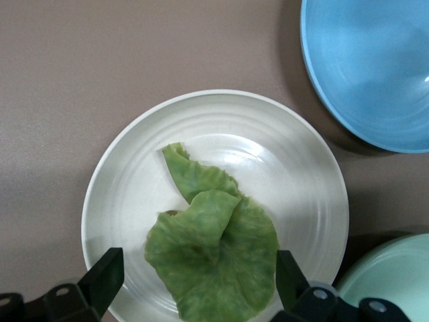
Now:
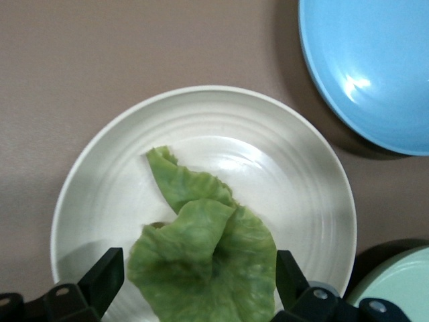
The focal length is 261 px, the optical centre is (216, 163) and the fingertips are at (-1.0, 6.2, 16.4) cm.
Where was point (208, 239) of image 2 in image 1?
[217, 225]
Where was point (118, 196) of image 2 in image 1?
[136, 186]
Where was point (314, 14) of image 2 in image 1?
[315, 22]
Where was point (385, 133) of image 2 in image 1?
[376, 132]
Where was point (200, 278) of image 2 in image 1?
[208, 260]
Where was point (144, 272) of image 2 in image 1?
[160, 253]
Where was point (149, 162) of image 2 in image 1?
[164, 156]
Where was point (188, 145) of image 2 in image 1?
[198, 142]
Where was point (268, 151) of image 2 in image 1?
[270, 147]
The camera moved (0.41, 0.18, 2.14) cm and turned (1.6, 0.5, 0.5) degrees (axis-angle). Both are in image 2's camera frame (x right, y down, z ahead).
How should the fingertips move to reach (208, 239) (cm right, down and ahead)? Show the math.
Same point in image 1: (217, 225)
Lens distortion: small
Corrected for the turn = (217, 225) rotated by (-1.6, -0.5, -0.5) degrees = (215, 233)
Disparity in x = 215 − 208 = 7 px, too small to triangulate
Estimated depth ≈ 16.5 cm
Right of the camera = (x − centre x) × depth / focal length = (208 − 216) × 16.5 / 261 = -0.5 cm
Down from the camera = (y − centre y) × depth / focal length = (239 − 163) × 16.5 / 261 = 4.8 cm
Offset = (right, down, depth) − fingertips = (-0.5, 4.8, 16.5) − (-1.0, 6.2, 16.4) = (0.5, -1.4, 0.1) cm
Would the fingertips close on that exact spot? maybe
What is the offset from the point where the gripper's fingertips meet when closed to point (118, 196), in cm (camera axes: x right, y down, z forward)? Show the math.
Same point in image 1: (136, 186)
Lens distortion: small
Corrected for the turn = (136, 186) rotated by (-1.6, -0.5, -0.5) degrees = (134, 194)
Disparity in x = 134 − 118 = 16 px
Pixels from centre = 134 − 216 = -82 px
Depth = (focal length × move right − pixels from centre × move ahead) / disparity = (261 × 0.41 − (-82) × 2.14) / 16 = (107.01 − (-175.48)) / 16 = 282.49 / 16 = 17.7 cm
Right of the camera = (x − centre x) × depth / focal length = (118 − 216) × 17.7 / 261 = -6.6 cm
Down from the camera = (y − centre y) × depth / focal length = (196 − 163) × 17.7 / 261 = 2.2 cm
Offset = (right, down, depth) − fingertips = (-6.6, 2.2, 17.7) − (-1.0, 6.2, 16.4) = (-5.6, -4.0, 1.3) cm
Would the fingertips close on that exact spot? no
